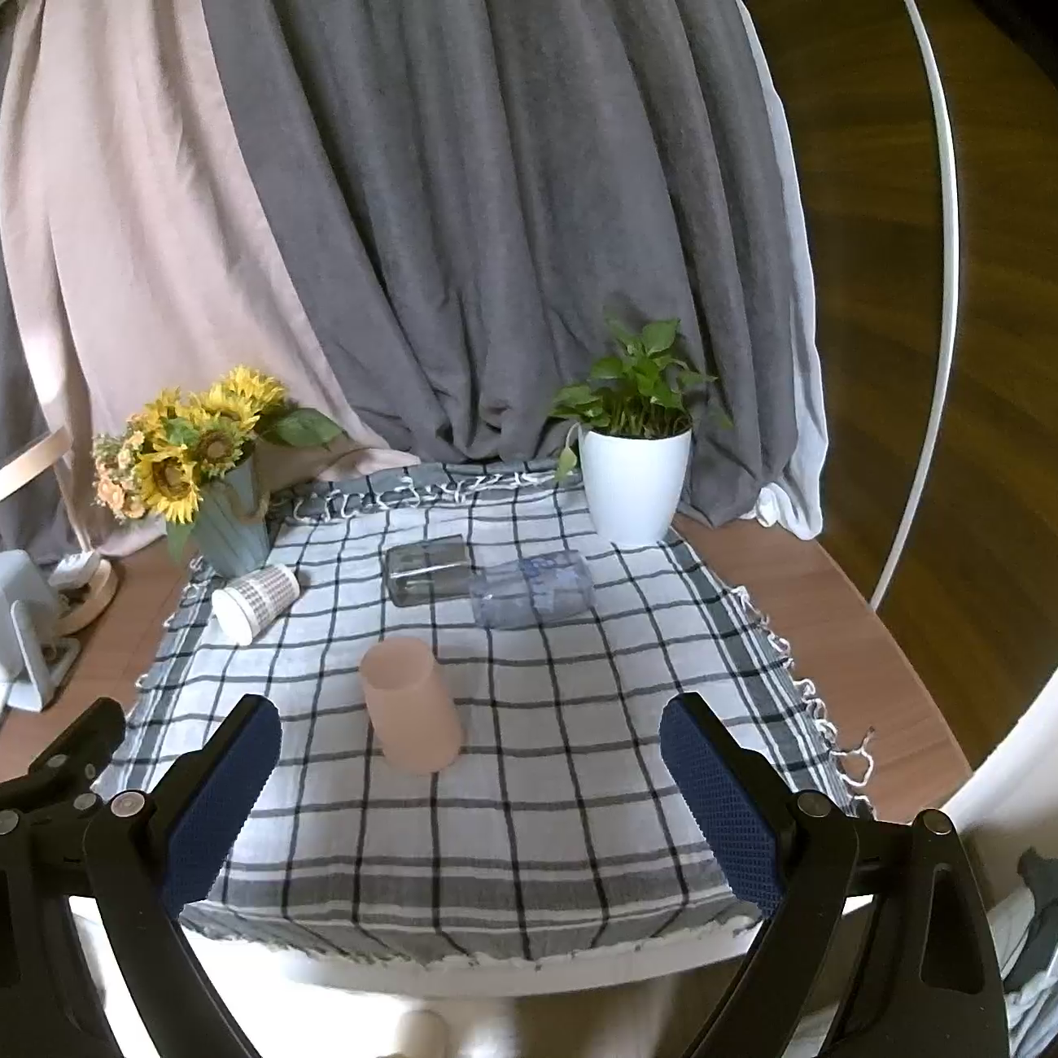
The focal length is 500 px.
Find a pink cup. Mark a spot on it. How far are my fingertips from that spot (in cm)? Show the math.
Where the fingertips would meet: at (473, 697), depth: about 12.9 cm
Pink cup: at (413, 704), depth: about 35.2 cm
Forward = object depth - fingertip depth = 35.2 - 12.9 = 22.3 cm
Right of the fingertips: about -4.2 cm
Down from the fingertips: about 6.9 cm
Straight-line distance = sqrt(forward^2 + right^2 + down^2) = sqrt(22.3^2 + (-4.2)^2 + 6.9^2) = 23.7 cm
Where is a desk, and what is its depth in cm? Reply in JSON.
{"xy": [869, 618], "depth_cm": 44.9}
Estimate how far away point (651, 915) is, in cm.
27.1
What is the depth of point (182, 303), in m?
0.57
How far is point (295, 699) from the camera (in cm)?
47.6
